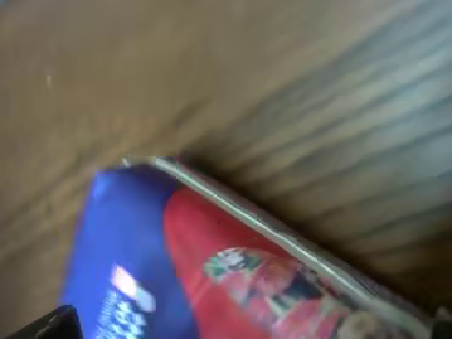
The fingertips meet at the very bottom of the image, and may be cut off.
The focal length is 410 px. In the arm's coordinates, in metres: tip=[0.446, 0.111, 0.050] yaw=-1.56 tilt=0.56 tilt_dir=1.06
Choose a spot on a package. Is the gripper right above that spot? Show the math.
Package: pixel (236, 321)
Where the gripper would land: (262, 320)
Offset right in the picture ≈ -0.007 m
Offset up in the picture ≈ -0.002 m
Picture right, in the arm's axes = (cos(yaw), sin(yaw)) = (cos(-1.56), sin(-1.56)) = (0.011, -1.000)
Picture up, in the arm's axes = (-sin(yaw), cos(yaw)) = (1.000, 0.011)
Move = offset right * picture right + offset up * picture up = -0.007 * (0.011, -1.000) + (-0.002) * (1.000, 0.011) = (-0.002, 0.007) m
New position = tip + move = (0.446, 0.111) + (-0.002, 0.007) = (0.444, 0.118) m
Distance to move = sqrt((-0.002)^2 + 0.007^2) = 0.007 m
Lined up (within 0.02 m)? 0.007 < 0.02, so yes
